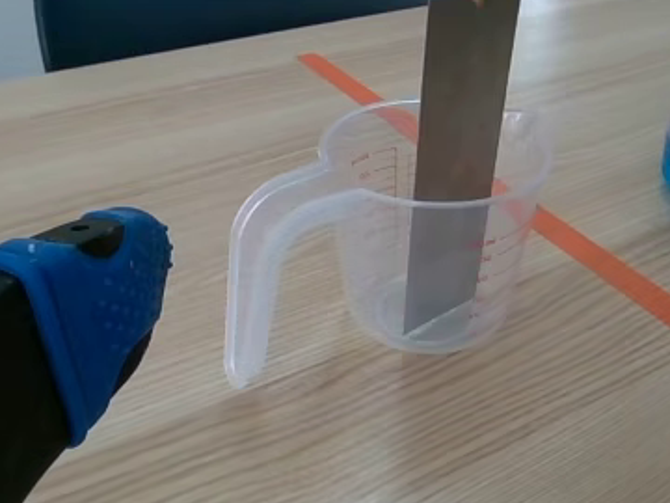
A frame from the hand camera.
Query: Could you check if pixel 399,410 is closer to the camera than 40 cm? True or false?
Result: true
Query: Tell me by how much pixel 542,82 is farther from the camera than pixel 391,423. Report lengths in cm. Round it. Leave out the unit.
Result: 28
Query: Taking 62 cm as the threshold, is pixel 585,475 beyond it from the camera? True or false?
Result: false
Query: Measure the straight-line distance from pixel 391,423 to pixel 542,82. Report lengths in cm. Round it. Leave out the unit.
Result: 37
